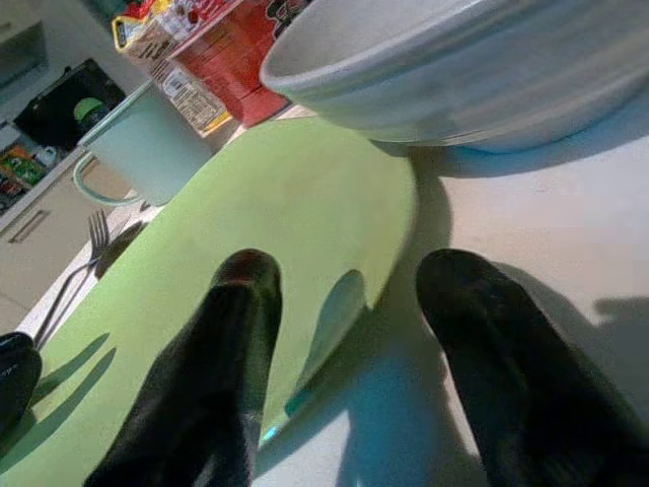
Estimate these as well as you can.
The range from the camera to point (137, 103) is 32.0 cm.
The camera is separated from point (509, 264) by 10.9 cm.
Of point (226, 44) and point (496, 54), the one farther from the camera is point (226, 44).
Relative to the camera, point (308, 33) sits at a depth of 17.4 cm.
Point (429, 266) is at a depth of 9.7 cm.
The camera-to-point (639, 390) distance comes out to 7.4 cm.
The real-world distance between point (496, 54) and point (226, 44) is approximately 27.3 cm.
